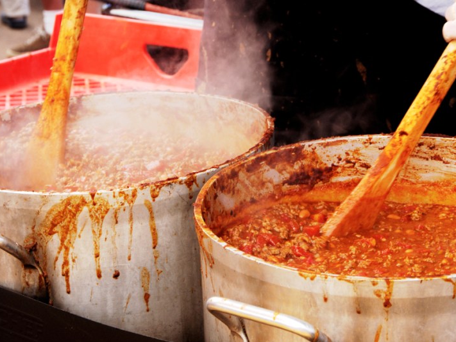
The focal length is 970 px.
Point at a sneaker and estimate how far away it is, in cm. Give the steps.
Position in the image: (31, 43)
Opposite edges: (7, 54), (49, 34)
Apparent span = sqrt((49 - 7)^2 + (54 - 34)^2) = 47 px
Actual span ≈ 20.4 cm
Distance from the camera = focal length * actual span / apparent span = 970 * 20.4 / 47 = 421.0 cm
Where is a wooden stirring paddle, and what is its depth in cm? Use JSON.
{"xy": [397, 149], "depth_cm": 126.5}
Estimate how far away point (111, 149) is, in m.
1.60
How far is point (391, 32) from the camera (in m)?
1.60
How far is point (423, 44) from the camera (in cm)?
160.6
